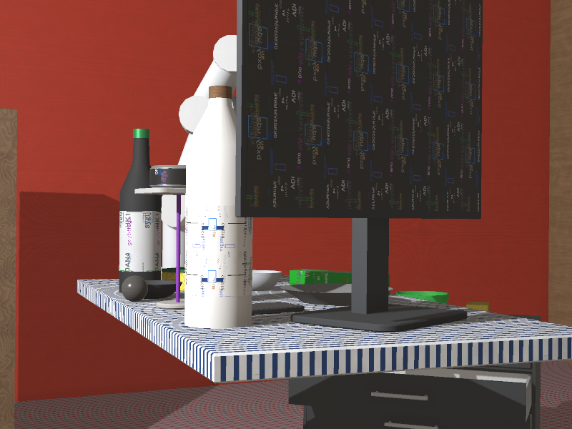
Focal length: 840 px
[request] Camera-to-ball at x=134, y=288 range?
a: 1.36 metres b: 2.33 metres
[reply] a
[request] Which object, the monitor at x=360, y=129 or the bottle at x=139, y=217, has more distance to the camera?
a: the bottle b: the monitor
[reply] a
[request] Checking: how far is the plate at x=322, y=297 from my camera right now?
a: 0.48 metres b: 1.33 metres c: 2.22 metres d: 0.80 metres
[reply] b
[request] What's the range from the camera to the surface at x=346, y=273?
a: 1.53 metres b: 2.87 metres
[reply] a
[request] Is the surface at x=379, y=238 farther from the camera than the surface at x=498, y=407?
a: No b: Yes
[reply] a
